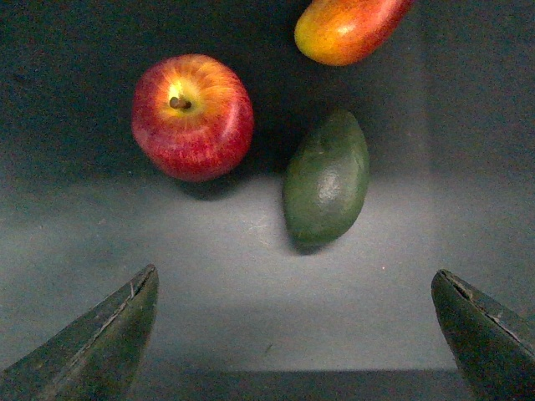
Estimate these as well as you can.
You're trying to reach the apple. Move left or right?
=> left
You're trying to reach the orange-red fruit at [351, 28]. Move left or right?
=> right
You're trying to reach the dark green fruit at [326, 179]. Move left or right?
=> right
From where this photo was taken, how far away is the apple (mm)?
=> 192
